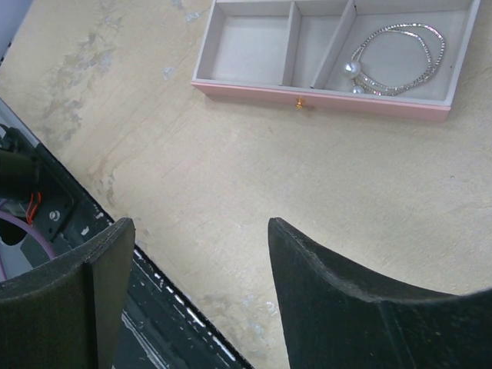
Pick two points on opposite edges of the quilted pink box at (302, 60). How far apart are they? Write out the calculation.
Actual size ≈ 21.8 cm
Endpoints: (197, 60), (463, 60)
Size in the image = 463 - 197 = 266 px
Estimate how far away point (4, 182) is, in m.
0.411
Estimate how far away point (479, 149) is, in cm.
24.2
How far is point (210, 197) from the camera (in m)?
0.342
